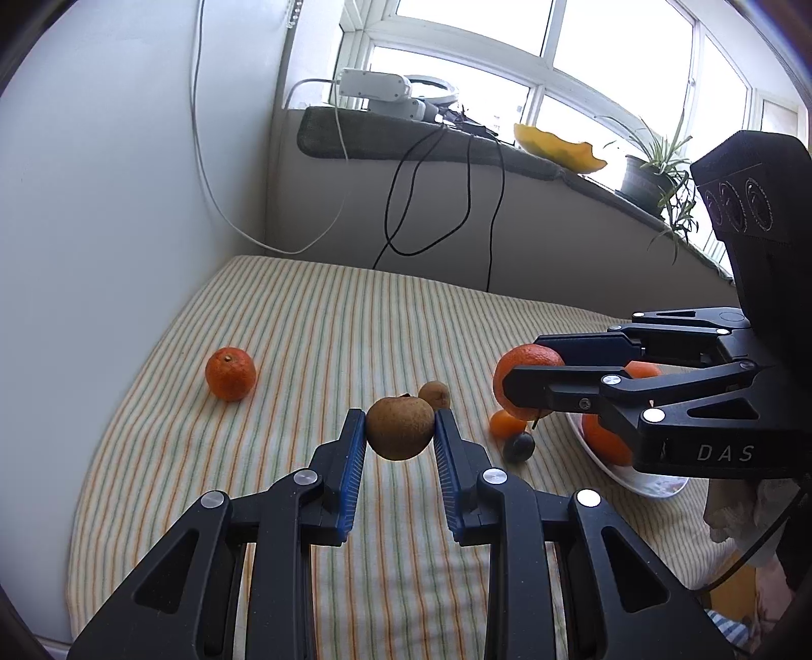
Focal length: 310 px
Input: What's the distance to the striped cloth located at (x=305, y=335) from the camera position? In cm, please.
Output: 26.8 cm
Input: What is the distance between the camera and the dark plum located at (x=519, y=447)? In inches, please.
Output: 7.7 in
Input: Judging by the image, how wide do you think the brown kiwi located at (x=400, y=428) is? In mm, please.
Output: 25 mm
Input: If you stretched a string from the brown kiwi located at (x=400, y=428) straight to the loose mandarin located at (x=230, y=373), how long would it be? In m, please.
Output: 0.142 m
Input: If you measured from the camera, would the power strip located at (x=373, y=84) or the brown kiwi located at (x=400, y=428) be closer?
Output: the brown kiwi
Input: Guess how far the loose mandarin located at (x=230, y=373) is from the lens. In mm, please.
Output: 189 mm
